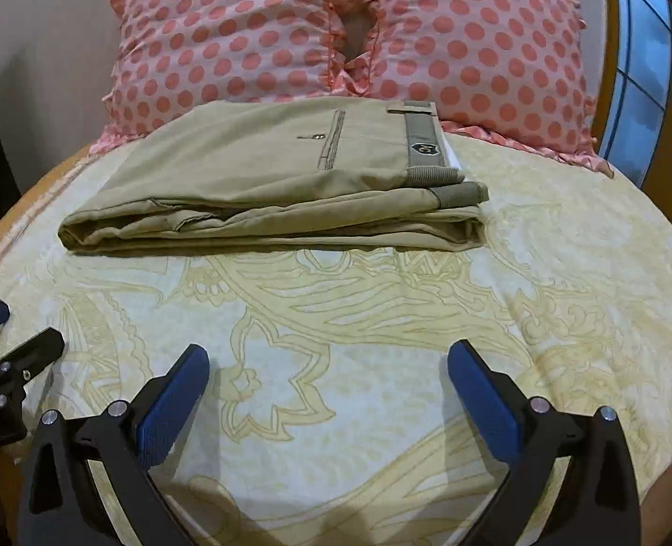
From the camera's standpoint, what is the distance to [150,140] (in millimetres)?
239

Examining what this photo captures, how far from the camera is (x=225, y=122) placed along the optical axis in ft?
0.812

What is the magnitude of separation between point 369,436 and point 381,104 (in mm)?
314

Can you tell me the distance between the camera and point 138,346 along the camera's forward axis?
113 mm

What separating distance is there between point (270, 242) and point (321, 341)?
0.069 meters

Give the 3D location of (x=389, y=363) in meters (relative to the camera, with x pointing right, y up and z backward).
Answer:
(0.022, -0.037, -0.114)

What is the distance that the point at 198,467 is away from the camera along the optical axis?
80 mm

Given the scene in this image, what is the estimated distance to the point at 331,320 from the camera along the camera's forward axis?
12.9cm

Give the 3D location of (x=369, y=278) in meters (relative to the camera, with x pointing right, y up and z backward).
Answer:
(0.017, -0.003, -0.146)

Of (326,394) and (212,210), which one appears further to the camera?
(212,210)

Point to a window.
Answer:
[642, 53]

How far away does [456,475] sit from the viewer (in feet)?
0.257

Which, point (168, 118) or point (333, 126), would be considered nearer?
point (333, 126)

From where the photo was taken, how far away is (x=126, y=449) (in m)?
0.046

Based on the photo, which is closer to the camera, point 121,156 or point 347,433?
point 347,433

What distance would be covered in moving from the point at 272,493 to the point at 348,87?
45.0cm

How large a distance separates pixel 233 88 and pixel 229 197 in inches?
11.80

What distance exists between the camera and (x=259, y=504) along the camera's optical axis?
0.073 meters
